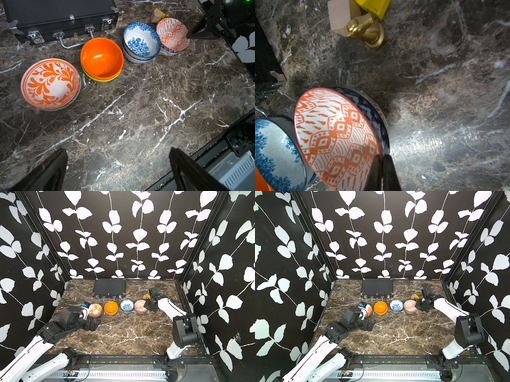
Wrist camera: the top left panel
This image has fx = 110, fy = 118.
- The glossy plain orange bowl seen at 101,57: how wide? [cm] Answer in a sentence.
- Measured across, the glossy plain orange bowl seen at 101,57 comes to 11.1 centimeters.
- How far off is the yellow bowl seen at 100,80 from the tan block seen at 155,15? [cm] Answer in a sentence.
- The real-world distance between the tan block seen at 155,15 and the yellow bowl seen at 100,80 is approximately 35.4 centimeters.
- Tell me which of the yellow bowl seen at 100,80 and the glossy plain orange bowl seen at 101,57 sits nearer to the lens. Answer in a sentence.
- Looking at the yellow bowl seen at 100,80 and the glossy plain orange bowl seen at 101,57, what sits nearer the lens is the yellow bowl.
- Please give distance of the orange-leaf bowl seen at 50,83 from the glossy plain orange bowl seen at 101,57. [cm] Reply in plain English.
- Straight-line distance, the orange-leaf bowl seen at 50,83 to the glossy plain orange bowl seen at 101,57: 14.8 centimeters.
